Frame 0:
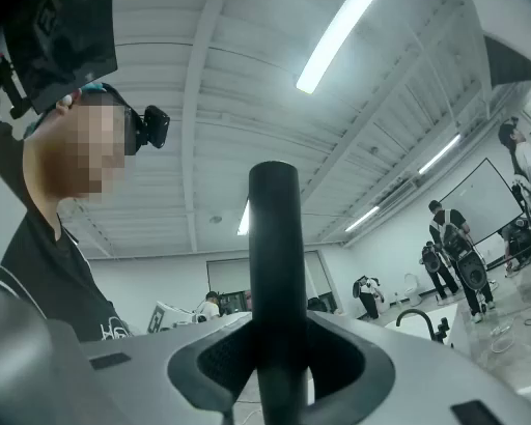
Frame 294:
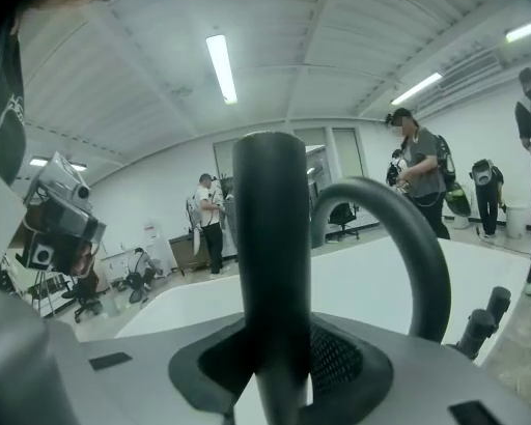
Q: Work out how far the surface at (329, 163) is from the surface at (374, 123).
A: About 5.4 feet, straight-line.
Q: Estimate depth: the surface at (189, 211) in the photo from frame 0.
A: About 6.9 feet.
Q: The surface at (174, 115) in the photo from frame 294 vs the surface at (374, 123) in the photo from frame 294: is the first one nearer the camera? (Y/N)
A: Y
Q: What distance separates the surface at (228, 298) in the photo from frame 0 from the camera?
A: That's 9.7 feet.
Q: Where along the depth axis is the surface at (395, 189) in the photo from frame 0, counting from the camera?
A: The surface at (395, 189) in the photo from frame 0 sits about 10.0 feet away.
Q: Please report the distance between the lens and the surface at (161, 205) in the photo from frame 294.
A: Maybe 9.9 feet.
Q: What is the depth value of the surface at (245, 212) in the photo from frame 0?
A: The depth is 7.4 feet.
